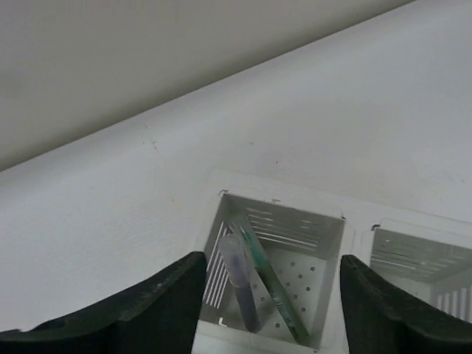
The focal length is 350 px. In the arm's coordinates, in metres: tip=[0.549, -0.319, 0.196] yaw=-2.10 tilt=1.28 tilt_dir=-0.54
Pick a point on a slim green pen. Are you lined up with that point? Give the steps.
Slim green pen: at (277, 294)
Spot straight below the gripper: (270, 314)
Offset right in the picture ≈ 0.004 m
Offset up in the picture ≈ 0.008 m
Picture right, in the arm's axes = (cos(yaw), sin(yaw)) = (cos(-2.10), sin(-2.10)) = (-0.505, -0.863)
Picture up, in the arm's axes = (-sin(yaw), cos(yaw)) = (0.863, -0.505)
Move = offset right × picture right + offset up × picture up = 0.004 × (-0.505, -0.863) + 0.008 × (0.863, -0.505) = (0.005, -0.007) m
New position = tip + move = (0.549, -0.319) + (0.005, -0.007) = (0.554, -0.326) m
Length of the move = √(0.005² + (-0.007)²) = 0.009 m
Lined up (within 0.02 m)? 0.009 < 0.02, so yes
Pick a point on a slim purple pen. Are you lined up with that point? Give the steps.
Slim purple pen: at (240, 285)
Spot straight below the gripper: (270, 314)
Offset right in the picture ≈ -0.019 m
Offset up in the picture ≈ 0.007 m
Picture right, in the arm's axes = (cos(yaw), sin(yaw)) = (cos(-2.10), sin(-2.10)) = (-0.505, -0.863)
Picture up, in the arm's axes = (-sin(yaw), cos(yaw)) = (0.863, -0.505)
Move = offset right × picture right + offset up × picture up = -0.019 × (-0.505, -0.863) + 0.007 × (0.863, -0.505) = (0.016, 0.013) m
New position = tip + move = (0.549, -0.319) + (0.016, 0.013) = (0.565, -0.306) m
Length of the move = √(0.016² + 0.013²) = 0.021 m
Lined up (within 0.02 m)? 0.021 ≥ 0.02, so no
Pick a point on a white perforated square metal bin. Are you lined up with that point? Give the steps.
White perforated square metal bin: at (297, 223)
Spot straight below the gripper: (270, 314)
Offset right in the picture ≈ 0.016 m
Offset up in the picture ≈ 0.044 m
Picture right, in the arm's axes = (cos(yaw), sin(yaw)) = (cos(-2.10), sin(-2.10)) = (-0.505, -0.863)
Picture up, in the arm's axes = (-sin(yaw), cos(yaw)) = (0.863, -0.505)
Move = offset right × picture right + offset up × picture up = 0.016 × (-0.505, -0.863) + 0.044 × (0.863, -0.505) = (0.030, -0.036) m
New position = tip + move = (0.549, -0.319) + (0.030, -0.036) = (0.579, -0.355) m
Length of the move = √(0.030² + (-0.036)²) = 0.047 m
Lined up (within 0.02 m)? 0.047 ≥ 0.02, so no
